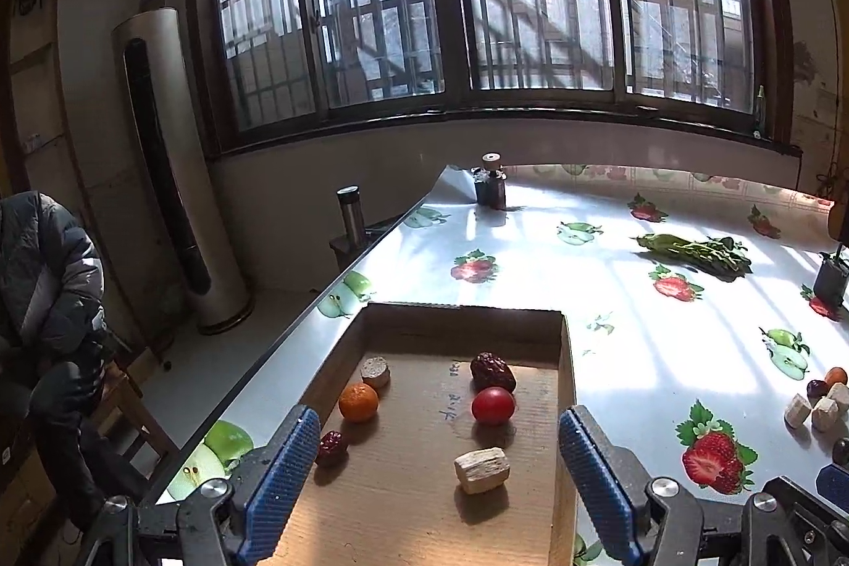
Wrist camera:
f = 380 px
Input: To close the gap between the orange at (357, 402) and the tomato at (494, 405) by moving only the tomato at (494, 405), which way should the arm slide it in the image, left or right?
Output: left
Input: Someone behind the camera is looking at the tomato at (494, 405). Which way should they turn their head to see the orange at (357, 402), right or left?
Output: left
